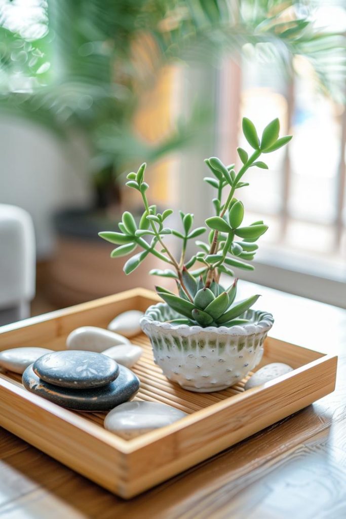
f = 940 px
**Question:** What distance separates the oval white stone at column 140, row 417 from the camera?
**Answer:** 74.1 cm

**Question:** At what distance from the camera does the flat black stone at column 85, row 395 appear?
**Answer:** 76.6 cm

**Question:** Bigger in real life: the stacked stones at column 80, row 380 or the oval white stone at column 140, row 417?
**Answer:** The stacked stones

